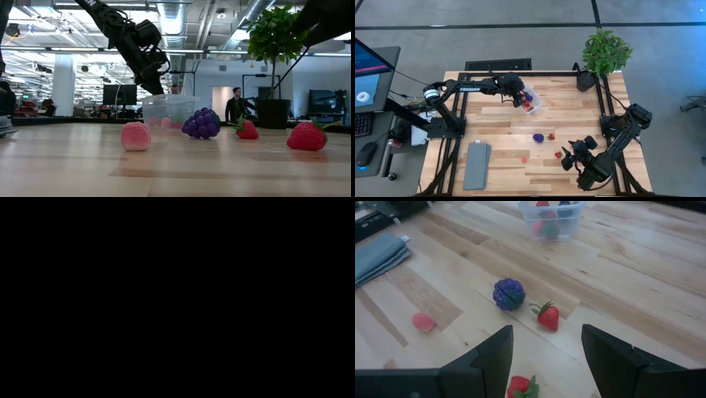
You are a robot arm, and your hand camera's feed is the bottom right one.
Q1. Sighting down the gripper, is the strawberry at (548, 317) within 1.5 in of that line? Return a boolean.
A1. False

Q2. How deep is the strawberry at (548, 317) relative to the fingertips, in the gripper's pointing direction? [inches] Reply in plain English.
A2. Something like 5.2 in.

